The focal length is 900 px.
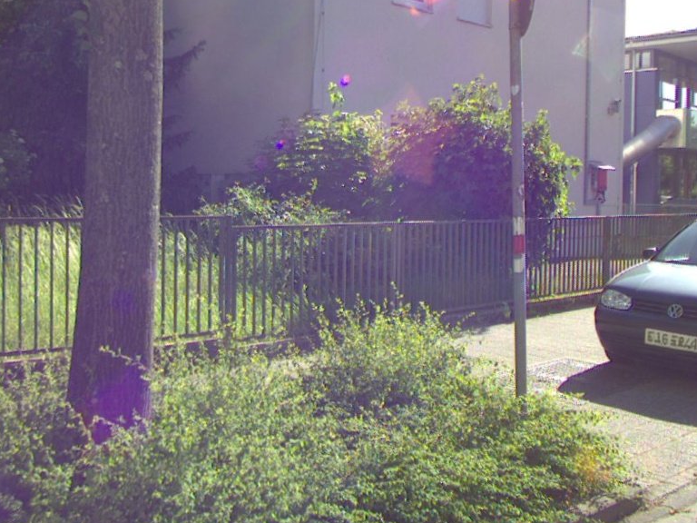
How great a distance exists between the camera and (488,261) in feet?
40.4

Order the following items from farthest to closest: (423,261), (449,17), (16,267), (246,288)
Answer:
1. (449,17)
2. (423,261)
3. (16,267)
4. (246,288)

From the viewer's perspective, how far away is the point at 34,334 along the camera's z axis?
728 centimetres

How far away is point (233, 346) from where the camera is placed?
26.1 feet

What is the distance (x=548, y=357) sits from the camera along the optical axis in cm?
884

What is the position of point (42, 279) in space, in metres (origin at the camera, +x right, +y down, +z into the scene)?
(-2.79, 0.16, 7.92)

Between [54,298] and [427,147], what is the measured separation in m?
6.55

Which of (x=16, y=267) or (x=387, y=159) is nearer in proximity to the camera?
(x=16, y=267)

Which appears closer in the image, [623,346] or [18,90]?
[623,346]

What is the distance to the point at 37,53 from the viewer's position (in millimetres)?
12827

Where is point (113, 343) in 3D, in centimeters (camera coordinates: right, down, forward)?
(-185, 63, 696)

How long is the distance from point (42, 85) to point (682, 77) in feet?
98.1

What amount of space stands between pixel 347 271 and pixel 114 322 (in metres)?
2.64

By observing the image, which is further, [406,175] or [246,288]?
[406,175]

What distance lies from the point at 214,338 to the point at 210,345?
0.41ft

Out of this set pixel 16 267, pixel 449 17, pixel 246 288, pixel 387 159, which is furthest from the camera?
pixel 449 17

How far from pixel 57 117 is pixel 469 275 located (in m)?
6.72

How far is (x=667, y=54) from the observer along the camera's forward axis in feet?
123

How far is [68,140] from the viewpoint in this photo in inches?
531

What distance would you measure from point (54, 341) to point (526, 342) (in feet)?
16.0

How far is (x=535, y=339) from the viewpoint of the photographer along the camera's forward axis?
387 inches

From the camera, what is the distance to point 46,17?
44.6 feet

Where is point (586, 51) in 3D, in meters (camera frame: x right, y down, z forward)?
(5.86, -5.11, 23.65)
